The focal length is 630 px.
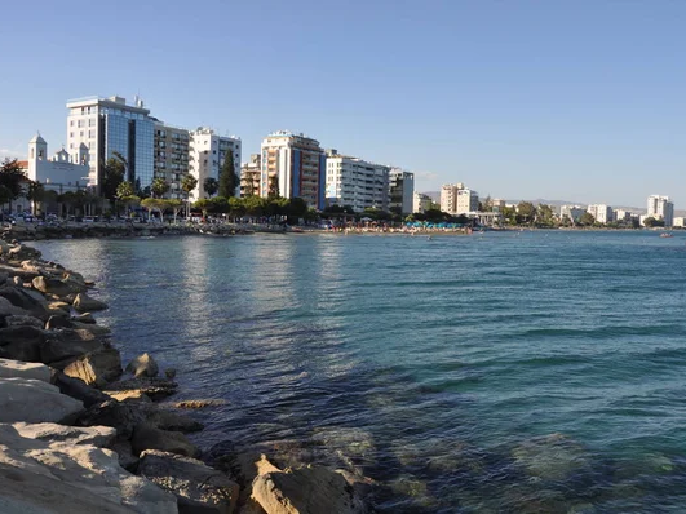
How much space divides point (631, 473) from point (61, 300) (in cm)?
2141

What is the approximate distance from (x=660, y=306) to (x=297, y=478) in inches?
1016

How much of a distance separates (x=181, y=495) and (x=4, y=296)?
1465 cm

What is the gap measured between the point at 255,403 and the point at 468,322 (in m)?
11.9

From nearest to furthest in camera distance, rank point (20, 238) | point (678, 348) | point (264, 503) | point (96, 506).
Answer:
1. point (96, 506)
2. point (264, 503)
3. point (678, 348)
4. point (20, 238)

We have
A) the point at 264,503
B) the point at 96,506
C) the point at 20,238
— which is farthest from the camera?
the point at 20,238

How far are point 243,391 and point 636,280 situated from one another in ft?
116

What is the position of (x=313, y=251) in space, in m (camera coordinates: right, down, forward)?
(-3.36, -0.65, 71.24)

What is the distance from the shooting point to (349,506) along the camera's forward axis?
7688 millimetres

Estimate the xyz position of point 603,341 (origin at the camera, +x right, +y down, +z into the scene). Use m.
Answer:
(8.21, 2.66, 19.48)

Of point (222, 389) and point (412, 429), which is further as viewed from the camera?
point (222, 389)

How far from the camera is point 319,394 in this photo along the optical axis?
13447mm

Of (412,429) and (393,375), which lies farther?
(393,375)

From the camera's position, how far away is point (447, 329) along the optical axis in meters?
21.2

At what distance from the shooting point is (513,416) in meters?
12.0

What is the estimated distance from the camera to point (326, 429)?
11.2 meters

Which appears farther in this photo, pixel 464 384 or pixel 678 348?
pixel 678 348

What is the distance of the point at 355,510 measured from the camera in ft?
25.4

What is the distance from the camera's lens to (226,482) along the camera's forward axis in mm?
7841

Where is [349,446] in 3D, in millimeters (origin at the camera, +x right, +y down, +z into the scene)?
(109, 3141, 10383)

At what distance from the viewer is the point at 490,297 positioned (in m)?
30.4

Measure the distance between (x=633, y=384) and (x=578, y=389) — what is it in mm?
1527

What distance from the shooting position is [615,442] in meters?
10.7
